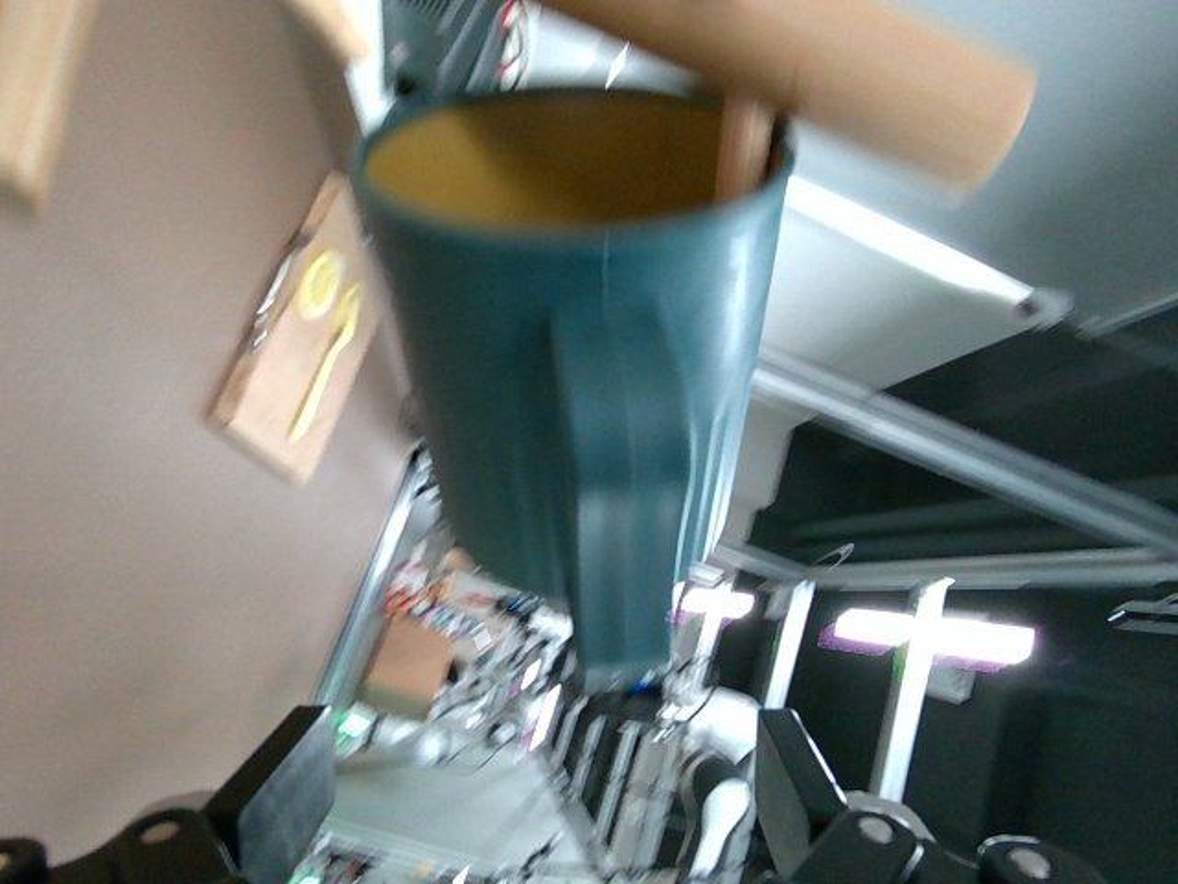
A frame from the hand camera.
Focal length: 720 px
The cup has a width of 7.4 centimetres.
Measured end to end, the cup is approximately 11.9 centimetres.
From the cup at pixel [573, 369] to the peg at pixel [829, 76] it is 6.6 centimetres.
